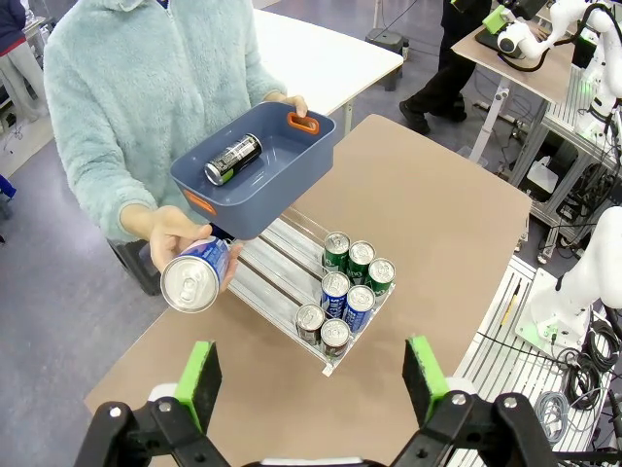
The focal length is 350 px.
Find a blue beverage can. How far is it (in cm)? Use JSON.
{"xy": [335, 282], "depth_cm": 63.6}
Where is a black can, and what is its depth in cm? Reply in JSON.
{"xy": [221, 169], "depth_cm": 63.4}
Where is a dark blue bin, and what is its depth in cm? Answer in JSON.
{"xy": [309, 155], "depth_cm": 60.1}
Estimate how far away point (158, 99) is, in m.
0.582
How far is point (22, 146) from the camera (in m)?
2.461
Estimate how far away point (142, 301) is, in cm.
170.3
